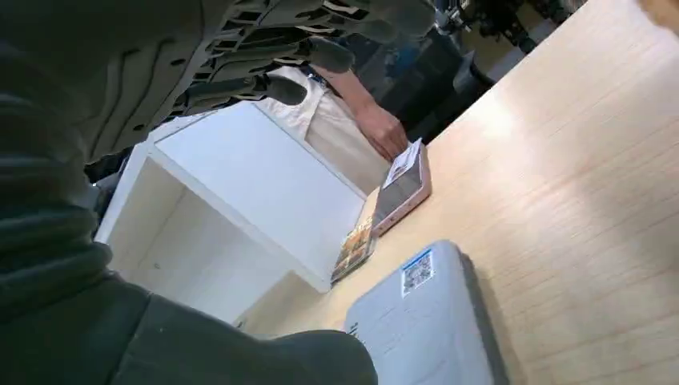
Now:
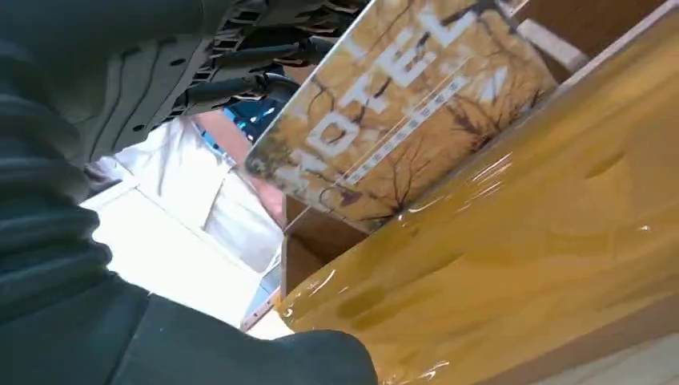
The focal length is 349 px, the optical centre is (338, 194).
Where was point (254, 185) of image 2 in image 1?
[351, 109]
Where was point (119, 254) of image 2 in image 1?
[239, 153]
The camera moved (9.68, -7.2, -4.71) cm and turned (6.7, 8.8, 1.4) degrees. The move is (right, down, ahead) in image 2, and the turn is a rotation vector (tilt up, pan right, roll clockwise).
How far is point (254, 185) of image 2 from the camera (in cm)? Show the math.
Match in image 1: (351, 109)
Lens distortion: small
With the camera's turn undone = (351, 109) rotated by (-6.7, -8.8, -1.4) degrees = (296, 151)
Disparity in x = 296 - 254 = 42 px
Pixels from centre = 296 - 338 = -42 px
Depth = (focal length * move right - pixels from centre * move ahead) / disparity = (349 * 9.68 - (-42) * (-4.71)) / 42 = (3378.32 - 197.82) / 42 = 3180.5 / 42 = 75.7 cm
